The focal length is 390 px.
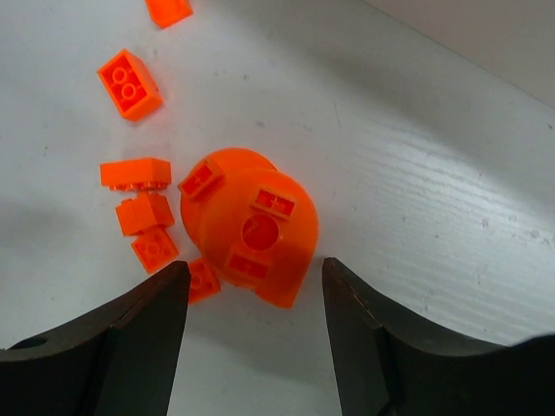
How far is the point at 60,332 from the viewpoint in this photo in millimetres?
80

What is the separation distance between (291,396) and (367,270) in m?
0.061

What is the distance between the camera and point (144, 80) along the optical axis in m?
0.155

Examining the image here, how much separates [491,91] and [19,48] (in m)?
0.209

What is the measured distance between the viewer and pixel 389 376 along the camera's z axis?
0.066 meters

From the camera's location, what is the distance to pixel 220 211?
0.142m

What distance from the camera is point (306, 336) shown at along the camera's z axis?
0.154 m

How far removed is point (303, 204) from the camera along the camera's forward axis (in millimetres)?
145

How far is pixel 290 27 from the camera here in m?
0.156

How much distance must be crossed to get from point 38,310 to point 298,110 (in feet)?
0.503

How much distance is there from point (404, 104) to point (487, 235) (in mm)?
57

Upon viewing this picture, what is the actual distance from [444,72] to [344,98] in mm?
37

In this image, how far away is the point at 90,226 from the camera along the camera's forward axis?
0.175 meters

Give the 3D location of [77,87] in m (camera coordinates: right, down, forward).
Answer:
(-0.092, -0.055, 0.177)

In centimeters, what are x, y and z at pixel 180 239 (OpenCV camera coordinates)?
(-4.2, 1.4, 16.5)

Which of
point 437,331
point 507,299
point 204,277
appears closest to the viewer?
point 437,331

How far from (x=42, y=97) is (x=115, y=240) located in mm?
78

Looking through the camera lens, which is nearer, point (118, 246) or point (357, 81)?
point (357, 81)

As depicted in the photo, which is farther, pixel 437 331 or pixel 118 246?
pixel 118 246

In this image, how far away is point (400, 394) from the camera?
62mm

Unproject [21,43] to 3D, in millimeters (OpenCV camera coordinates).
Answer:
(-123, -79, 184)

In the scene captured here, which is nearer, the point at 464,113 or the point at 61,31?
the point at 464,113

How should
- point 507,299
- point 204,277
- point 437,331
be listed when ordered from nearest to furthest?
1. point 437,331
2. point 507,299
3. point 204,277
